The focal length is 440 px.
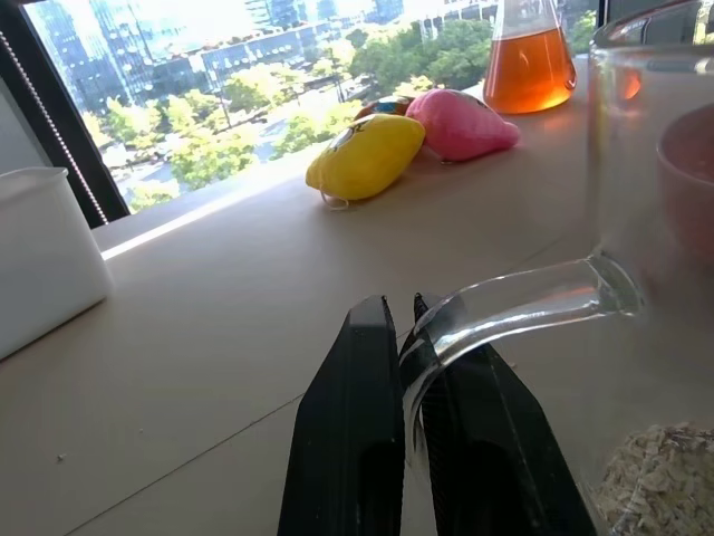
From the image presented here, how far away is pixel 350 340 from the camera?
0.249 feet

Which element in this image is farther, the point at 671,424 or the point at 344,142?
the point at 344,142

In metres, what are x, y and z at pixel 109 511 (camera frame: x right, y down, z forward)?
(-0.091, 0.089, 0.158)

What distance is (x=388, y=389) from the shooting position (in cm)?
6.6

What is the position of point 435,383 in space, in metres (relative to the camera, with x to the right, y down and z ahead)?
(0.012, 0.019, 0.072)

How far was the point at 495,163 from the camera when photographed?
0.371m

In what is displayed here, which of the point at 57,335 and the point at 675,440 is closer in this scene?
the point at 675,440

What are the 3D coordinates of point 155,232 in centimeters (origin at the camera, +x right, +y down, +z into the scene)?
(-20.4, -3.3, 43.7)

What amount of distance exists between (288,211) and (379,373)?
1.067 feet

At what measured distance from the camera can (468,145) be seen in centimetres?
38.0

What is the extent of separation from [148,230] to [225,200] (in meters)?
0.083

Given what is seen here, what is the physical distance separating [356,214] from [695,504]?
0.864 feet

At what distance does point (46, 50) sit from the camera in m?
0.639

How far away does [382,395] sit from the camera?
0.066 metres

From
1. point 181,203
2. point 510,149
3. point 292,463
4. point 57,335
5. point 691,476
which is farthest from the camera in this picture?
point 181,203

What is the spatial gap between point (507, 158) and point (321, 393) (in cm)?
35.1

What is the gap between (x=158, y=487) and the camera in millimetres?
163

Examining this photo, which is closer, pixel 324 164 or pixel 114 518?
pixel 114 518

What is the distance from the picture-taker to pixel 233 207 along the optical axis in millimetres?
443

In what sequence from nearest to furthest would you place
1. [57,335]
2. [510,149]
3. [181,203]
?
[57,335], [510,149], [181,203]

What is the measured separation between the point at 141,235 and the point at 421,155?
11.36 inches

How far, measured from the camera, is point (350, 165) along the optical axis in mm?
356

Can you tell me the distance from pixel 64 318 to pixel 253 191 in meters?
0.229
